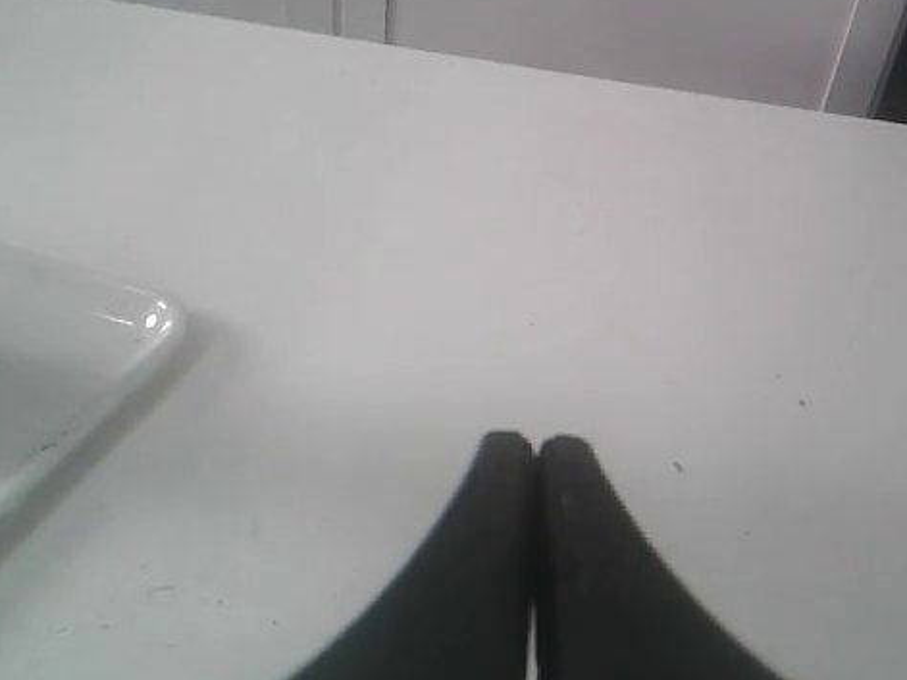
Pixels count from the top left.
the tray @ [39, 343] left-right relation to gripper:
Left.
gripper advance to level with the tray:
25.5 cm.
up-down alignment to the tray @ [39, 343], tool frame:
Down 10.0 cm.
